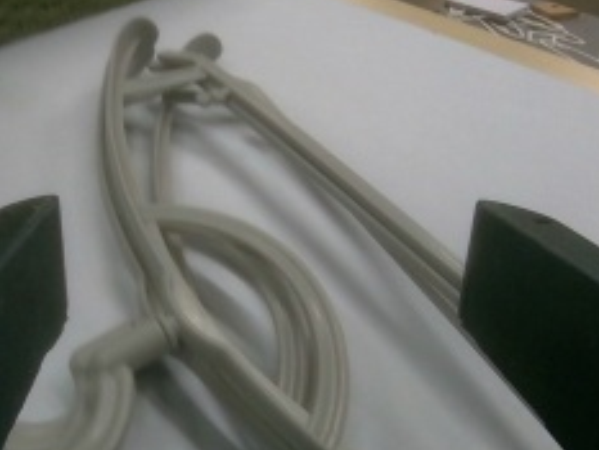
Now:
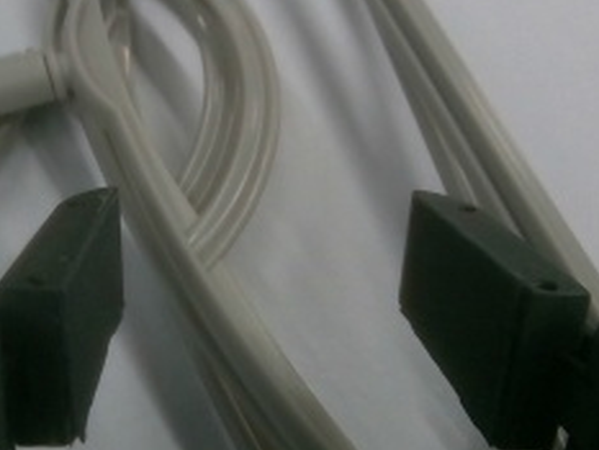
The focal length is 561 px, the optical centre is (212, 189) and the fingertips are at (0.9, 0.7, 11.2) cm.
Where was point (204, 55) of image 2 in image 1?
[260, 289]
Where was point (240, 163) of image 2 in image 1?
[325, 363]
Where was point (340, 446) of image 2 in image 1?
out of view
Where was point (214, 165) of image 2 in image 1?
[300, 374]
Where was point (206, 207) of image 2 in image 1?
[311, 406]
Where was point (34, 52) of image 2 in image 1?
[142, 318]
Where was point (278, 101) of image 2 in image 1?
[331, 307]
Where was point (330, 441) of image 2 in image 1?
out of view
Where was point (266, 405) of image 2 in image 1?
out of view
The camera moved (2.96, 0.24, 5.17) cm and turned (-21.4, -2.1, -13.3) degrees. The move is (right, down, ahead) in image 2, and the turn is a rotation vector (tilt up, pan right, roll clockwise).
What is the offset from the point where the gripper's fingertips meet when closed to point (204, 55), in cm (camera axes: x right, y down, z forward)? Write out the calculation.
Same point in image 1: (260, 289)
Lens distortion: small
With the camera's turn undone = (260, 289) rotated by (21.4, 2.1, 13.3) degrees = (281, 90)
Disparity in x = 281 − 204 = 77 px
Pixels from centre = 281 − 212 = 69 px
Depth = (focal length × move right − pixels from centre × move ahead) / disparity = (561 × 2.96 − 69 × 5.17) / 77 = (1660.56 − 356.73) / 77 = 1303.83 / 77 = 16.9 cm
Right of the camera = (x − centre x) × depth / focal length = (204 − 212) × 16.9 / 561 = -0.2 cm
Down from the camera = (y − centre y) × depth / focal length = (55 − 189) × 16.9 / 561 = -4.0 cm
From the fingertips = (right, down, depth) − fingertips = (-0.2, -4.0, 16.9) − (0.9, 0.7, 11.2) = (-1.1, -4.7, 5.7) cm
If I closed now, would that point be between the fingertips? no
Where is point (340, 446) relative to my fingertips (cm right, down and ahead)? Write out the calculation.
Same point in image 1: out of view, so can't triangulate
Depth ≈ 11.6 cm
Right of the camera = (x − centre x) × depth / focal length = (340 − 212) × 11.6 / 561 = 2.6 cm
Down from the camera = (y − centre y) × depth / focal length = (446 − 189) × 11.6 / 561 = 5.3 cm
From the fingertips = (right, down, depth) − fingertips = (2.6, 5.3, 11.6) − (0.9, 0.7, 11.2) = (1.7, 4.6, 0.4) cm
If I closed now, would that point be between the fingertips? no
